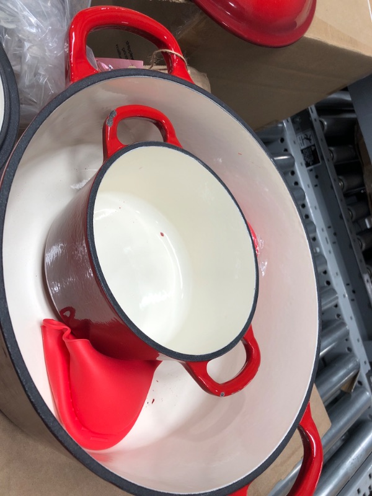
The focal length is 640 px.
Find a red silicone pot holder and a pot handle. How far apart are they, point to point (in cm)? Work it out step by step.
Red silicone pot holder: at (93, 388), depth: about 55.9 cm
Pot handle: at (125, 24), depth: about 58.2 cm
Gap in the image plane: about 32.7 cm
Depth gap = 58.2 - 55.9 = 2.3 cm
Straight-line distance = sqrt(gap in the image plane^2 + depth gap^2) = sqrt(32.7^2 + 2.3^2) = 32.8 cm
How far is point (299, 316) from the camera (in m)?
0.690
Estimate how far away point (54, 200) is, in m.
0.634
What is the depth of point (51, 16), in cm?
61.9
